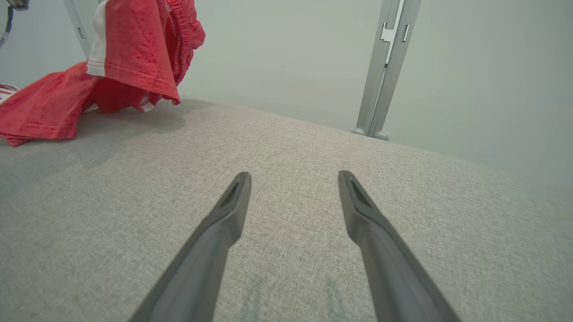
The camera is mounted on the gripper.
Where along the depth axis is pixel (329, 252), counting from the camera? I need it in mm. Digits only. 161
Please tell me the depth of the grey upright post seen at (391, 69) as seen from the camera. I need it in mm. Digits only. 518
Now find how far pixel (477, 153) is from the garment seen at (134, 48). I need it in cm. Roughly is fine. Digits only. 69
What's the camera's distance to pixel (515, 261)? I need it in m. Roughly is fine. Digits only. 0.16
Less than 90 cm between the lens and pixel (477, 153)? yes
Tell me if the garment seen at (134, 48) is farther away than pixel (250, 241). yes
